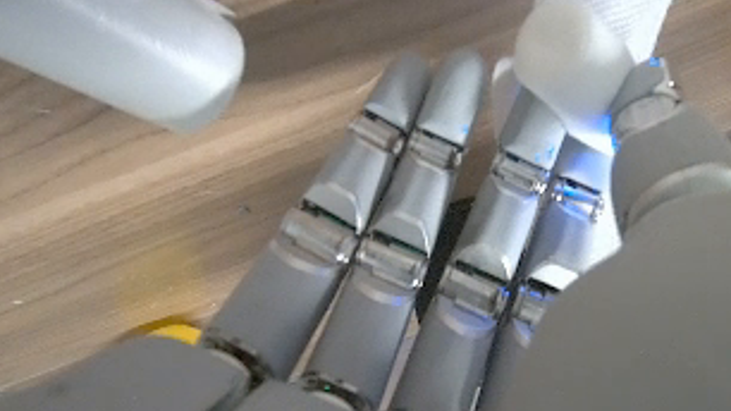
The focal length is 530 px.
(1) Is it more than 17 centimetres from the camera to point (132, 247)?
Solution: yes
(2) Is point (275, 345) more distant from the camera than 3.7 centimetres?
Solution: yes
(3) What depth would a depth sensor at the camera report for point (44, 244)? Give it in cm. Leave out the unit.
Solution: 25.4
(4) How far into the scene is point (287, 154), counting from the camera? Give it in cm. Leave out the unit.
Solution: 23.6
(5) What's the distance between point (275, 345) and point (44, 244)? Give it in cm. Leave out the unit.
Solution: 20.3
